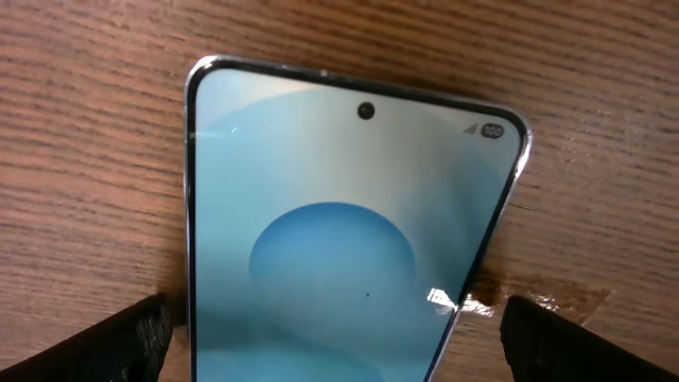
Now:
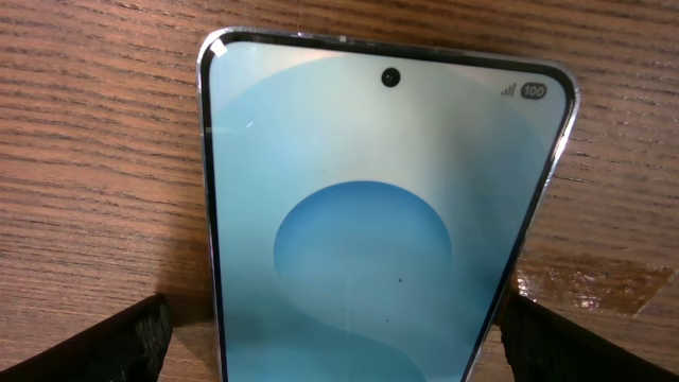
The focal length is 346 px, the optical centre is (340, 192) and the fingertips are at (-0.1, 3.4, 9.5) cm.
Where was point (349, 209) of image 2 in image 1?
[322, 227]
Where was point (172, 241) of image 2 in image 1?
[148, 249]
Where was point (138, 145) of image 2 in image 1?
[120, 156]
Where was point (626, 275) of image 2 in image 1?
[571, 294]
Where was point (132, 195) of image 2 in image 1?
[110, 203]
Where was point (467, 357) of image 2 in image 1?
[427, 366]
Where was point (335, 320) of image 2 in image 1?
[304, 330]
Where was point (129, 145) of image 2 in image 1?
[111, 156]
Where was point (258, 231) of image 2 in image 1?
[235, 243]
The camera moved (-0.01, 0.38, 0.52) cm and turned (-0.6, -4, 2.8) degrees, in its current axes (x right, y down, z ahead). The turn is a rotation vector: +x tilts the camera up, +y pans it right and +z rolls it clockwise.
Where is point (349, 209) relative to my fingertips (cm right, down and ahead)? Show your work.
Same point in image 1: (322, 227)
Lens distortion: small
Without the rotation = (322, 227) rotated by (0.6, 4, -2.8) degrees = (348, 224)
Parallax in y = 224 − 209 = 15 px
Pixels from centre = 224 − 192 = 32 px
Depth = (focal length × move down − pixels from centre × move ahead) / parallax = (346 × 0.38 − 32 × 0.52) / 15 = (131.48 − 16.64) / 15 = 114.84 / 15 = 7.7 cm
Right of the camera = (x − centre x) × depth / focal length = (349 − 340) × 7.7 / 346 = 0.2 cm
Down from the camera = (y − centre y) × depth / focal length = (209 − 192) × 7.7 / 346 = 0.4 cm
Offset = (right, down, depth) − fingertips = (0.2, 0.4, 7.7) − (-0.1, 3.4, 9.5) = (0.3, -3.0, -1.8) cm
Is that point where the fingertips would close? no
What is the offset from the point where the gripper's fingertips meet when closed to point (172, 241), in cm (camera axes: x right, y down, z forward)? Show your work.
Same point in image 1: (148, 249)
Lens distortion: small
Without the rotation = (148, 249) rotated by (0.6, 4, -2.8) degrees = (182, 252)
Parallax in y = 252 − 241 = 11 px
Pixels from centre = 252 − 192 = 60 px
Depth = (focal length × move down − pixels from centre × move ahead) / parallax = (346 × 0.38 − 60 × 0.52) / 11 = (131.48 − 31.2) / 11 = 100.28 / 11 = 9.1 cm
Right of the camera = (x − centre x) × depth / focal length = (172 − 340) × 9.1 / 346 = -4.4 cm
Down from the camera = (y − centre y) × depth / focal length = (241 − 192) × 9.1 / 346 = 1.3 cm
Offset = (right, down, depth) − fingertips = (-4.4, 1.3, 9.1) − (-0.1, 3.4, 9.5) = (-4.3, -2.1, -0.4) cm
Is that point where the fingertips would close? no
